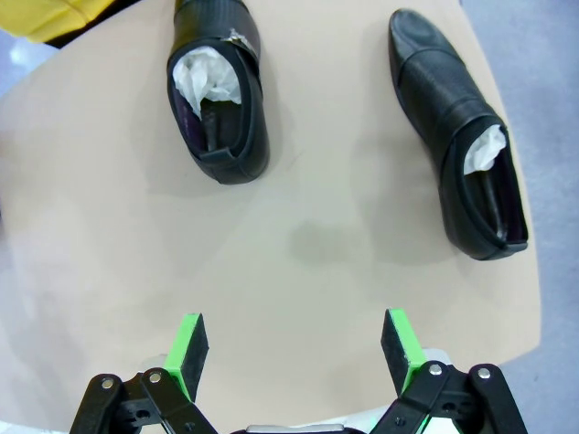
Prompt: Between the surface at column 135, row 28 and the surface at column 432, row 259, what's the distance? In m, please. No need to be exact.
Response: 0.46

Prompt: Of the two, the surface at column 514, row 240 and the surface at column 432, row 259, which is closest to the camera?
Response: surface at column 514, row 240

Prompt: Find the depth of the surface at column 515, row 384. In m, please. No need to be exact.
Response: 1.20

